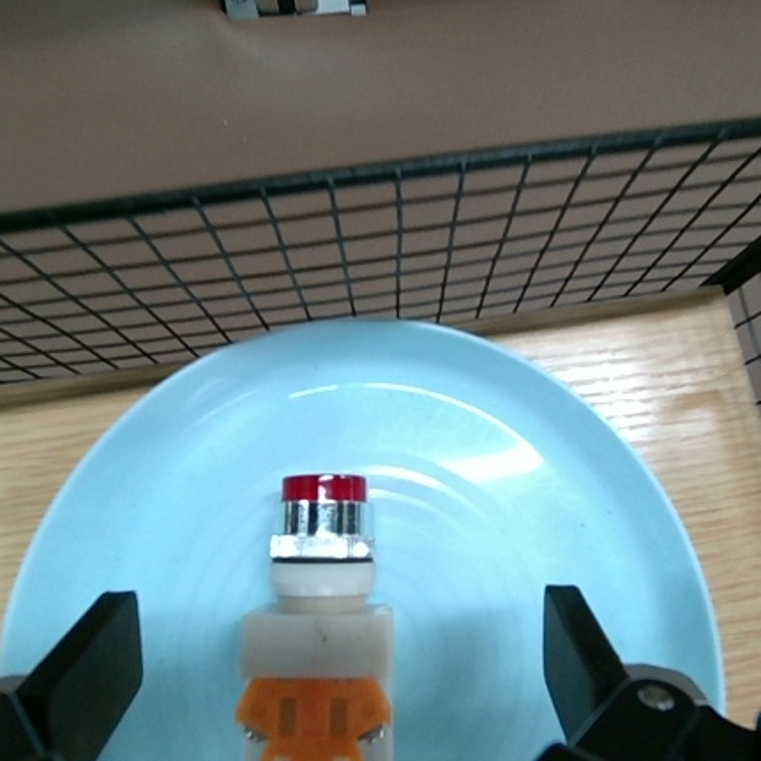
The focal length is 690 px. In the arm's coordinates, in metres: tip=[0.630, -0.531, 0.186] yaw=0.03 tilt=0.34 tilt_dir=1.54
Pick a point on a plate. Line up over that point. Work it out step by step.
Plate: at (507, 491)
Spot straight below the gripper: (348, 596)
Offset right in the image: about 0.046 m
Offset up in the image: about 0.027 m
Image right, in the arm's axes = (cos(yaw), sin(yaw)) = (cos(0.03), sin(0.03)) = (1.000, 0.030)
Image up, in the arm's axes = (-sin(yaw), cos(yaw)) = (-0.030, 1.000)
Move = offset right * image right + offset up * image up = 0.046 * (1.000, 0.030) + 0.027 * (-0.030, 1.000) = (0.045, 0.028) m
New position = tip + move = (0.630, -0.531) + (0.045, 0.028) = (0.675, -0.503) m
Length of the move = sqrt(0.045^2 + 0.028^2) = 0.053 m
Lined up before the move (within 0.02 m)? 0.053 >= 0.02, so no
